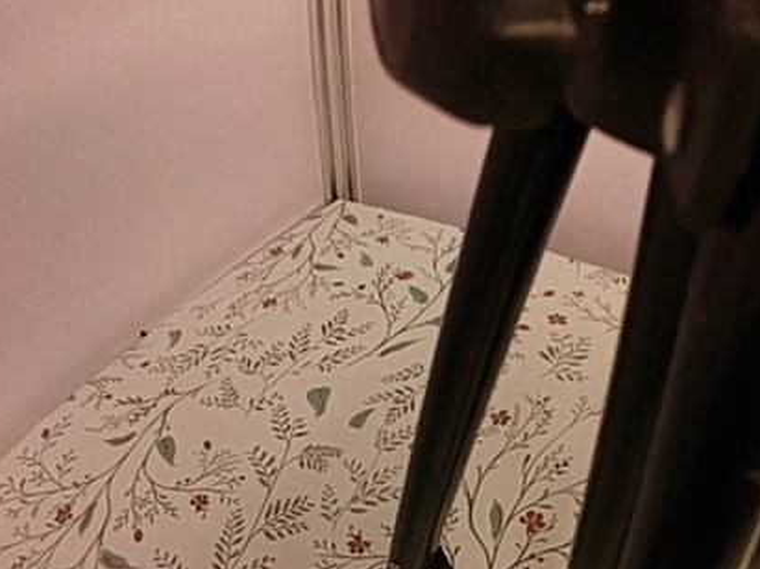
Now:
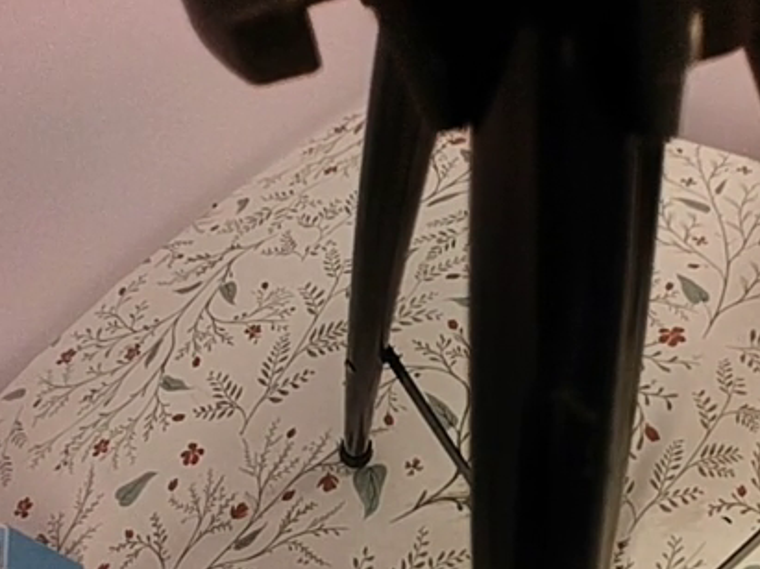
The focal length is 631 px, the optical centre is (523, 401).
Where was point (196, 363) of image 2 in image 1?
[138, 536]
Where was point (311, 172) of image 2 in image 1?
[248, 304]
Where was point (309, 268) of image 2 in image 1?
[256, 427]
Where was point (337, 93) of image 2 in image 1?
[275, 202]
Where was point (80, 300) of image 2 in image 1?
out of view
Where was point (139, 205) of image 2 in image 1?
[63, 334]
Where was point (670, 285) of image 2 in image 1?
hidden
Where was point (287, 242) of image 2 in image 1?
[228, 392]
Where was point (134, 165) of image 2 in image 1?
[58, 288]
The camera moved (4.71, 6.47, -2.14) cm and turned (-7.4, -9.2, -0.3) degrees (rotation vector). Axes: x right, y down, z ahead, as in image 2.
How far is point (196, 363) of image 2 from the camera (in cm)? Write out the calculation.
Same point in image 1: (138, 536)
Lens distortion: too large to triangulate
Depth by eye ~ 40.8 cm
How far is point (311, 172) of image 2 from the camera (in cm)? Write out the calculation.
Same point in image 1: (248, 304)
Lens distortion: too large to triangulate
Depth by eye ~ 56.3 cm
